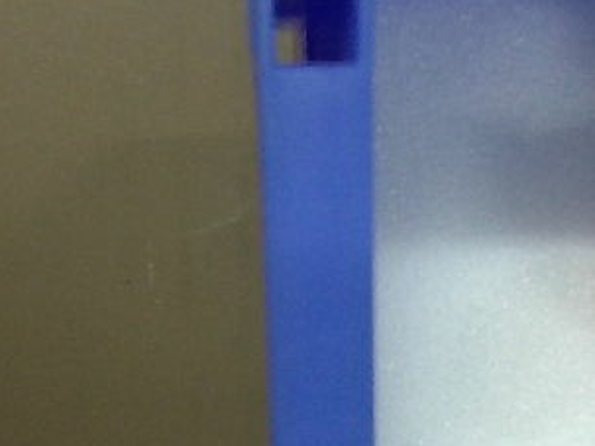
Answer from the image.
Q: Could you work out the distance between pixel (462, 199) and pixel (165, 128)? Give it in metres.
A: 0.123 m
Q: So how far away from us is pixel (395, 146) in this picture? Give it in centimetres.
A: 21.0 cm
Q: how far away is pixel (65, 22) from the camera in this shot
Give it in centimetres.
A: 29.5 cm
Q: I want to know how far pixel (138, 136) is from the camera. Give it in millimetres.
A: 301 mm
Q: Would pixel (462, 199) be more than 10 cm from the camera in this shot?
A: yes
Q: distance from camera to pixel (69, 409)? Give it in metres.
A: 0.318 m
